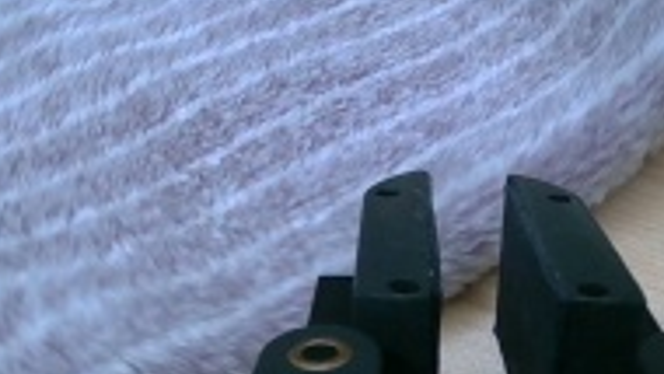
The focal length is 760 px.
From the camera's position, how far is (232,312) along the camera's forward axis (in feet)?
0.46

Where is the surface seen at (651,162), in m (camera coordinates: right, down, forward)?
(0.067, -0.005, 0.153)

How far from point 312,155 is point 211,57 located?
4.2 cm

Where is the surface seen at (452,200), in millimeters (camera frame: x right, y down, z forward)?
(23, 3, 142)

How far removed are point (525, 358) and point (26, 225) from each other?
0.12 meters

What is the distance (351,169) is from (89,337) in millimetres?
61

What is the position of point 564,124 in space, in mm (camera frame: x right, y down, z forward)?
(45, -12, 145)

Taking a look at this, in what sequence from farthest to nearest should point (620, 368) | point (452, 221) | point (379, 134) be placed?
1. point (379, 134)
2. point (452, 221)
3. point (620, 368)

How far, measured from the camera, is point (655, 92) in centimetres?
14.3

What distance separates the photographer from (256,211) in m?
0.16

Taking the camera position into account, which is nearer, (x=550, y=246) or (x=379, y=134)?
(x=550, y=246)

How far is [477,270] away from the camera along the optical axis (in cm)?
13.8

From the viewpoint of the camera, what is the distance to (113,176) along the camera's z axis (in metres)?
0.17

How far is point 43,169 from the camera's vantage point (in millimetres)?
177

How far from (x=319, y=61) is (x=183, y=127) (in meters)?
0.04

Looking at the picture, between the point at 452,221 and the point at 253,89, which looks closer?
the point at 452,221

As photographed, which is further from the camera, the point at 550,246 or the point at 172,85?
the point at 172,85

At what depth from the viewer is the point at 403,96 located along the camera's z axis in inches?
6.65

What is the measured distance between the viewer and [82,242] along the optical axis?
16.3 cm

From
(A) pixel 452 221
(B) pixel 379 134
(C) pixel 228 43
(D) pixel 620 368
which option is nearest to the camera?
(D) pixel 620 368

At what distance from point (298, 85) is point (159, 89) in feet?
0.11

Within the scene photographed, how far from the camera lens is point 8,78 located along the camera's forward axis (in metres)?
0.20
